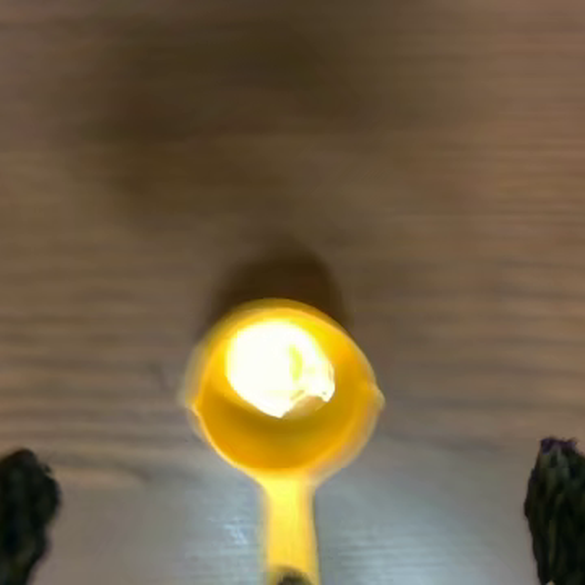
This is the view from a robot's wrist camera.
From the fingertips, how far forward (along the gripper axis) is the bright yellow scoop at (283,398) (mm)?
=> 104
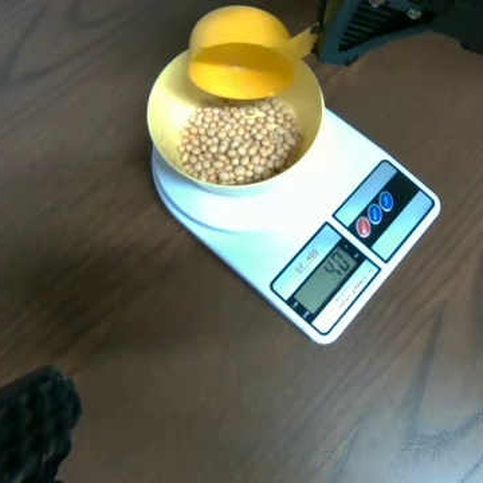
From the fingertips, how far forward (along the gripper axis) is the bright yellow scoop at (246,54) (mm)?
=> 215
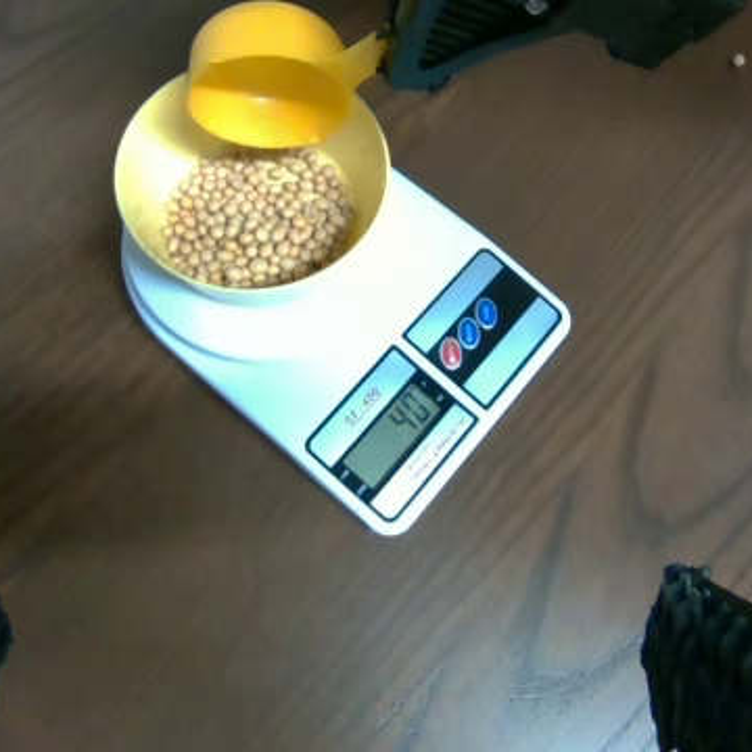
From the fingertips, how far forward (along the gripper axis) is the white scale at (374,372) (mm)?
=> 226
